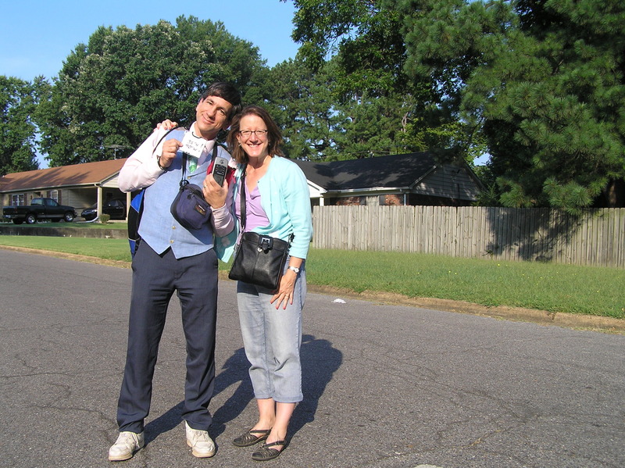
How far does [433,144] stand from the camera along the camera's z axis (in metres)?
20.7

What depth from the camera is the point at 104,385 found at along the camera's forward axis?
4789mm

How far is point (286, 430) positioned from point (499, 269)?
35.6 feet

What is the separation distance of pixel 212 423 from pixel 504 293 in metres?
6.67

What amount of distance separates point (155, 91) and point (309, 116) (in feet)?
51.2

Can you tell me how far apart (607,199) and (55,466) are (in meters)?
16.9

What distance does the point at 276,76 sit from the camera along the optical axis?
63281 millimetres

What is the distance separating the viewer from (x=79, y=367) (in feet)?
17.4

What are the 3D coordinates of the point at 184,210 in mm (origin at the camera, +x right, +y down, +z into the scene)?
(-712, -131, 3307)

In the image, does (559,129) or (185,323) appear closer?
(185,323)

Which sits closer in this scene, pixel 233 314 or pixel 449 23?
pixel 233 314

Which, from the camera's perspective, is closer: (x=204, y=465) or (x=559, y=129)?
(x=204, y=465)

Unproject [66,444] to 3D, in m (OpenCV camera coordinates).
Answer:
(-1.48, 1.27, 3.57)

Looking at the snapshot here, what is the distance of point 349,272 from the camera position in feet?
41.6

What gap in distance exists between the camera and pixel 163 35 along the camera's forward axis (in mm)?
51875

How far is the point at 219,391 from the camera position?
470cm

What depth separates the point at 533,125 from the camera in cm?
1327

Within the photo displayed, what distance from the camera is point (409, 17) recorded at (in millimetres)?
16922

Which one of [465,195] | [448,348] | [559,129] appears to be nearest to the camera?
[448,348]

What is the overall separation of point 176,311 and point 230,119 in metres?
5.20

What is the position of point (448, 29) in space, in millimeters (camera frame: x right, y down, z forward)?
(3497, -5280, 15312)

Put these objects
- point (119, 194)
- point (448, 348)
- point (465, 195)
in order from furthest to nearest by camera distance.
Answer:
point (119, 194) → point (465, 195) → point (448, 348)

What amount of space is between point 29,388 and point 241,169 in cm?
264
